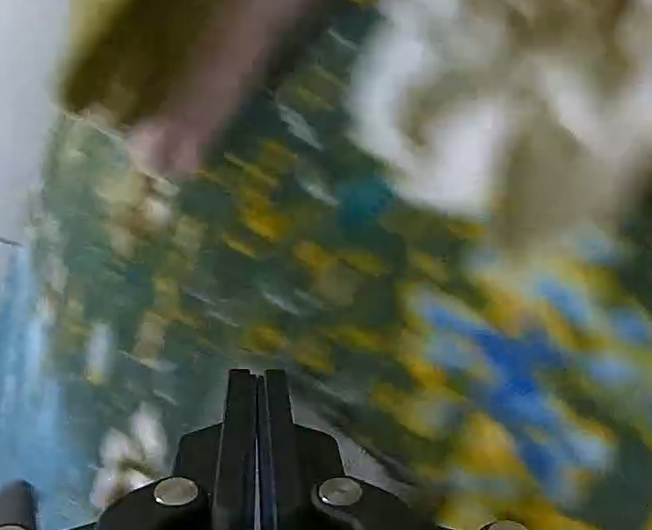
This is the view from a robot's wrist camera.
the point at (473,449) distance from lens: 6.4 in
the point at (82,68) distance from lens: 11.6 in
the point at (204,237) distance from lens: 14.2 in
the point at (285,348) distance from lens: 10.0 in
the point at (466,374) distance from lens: 6.7 in
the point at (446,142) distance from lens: 7.8 in
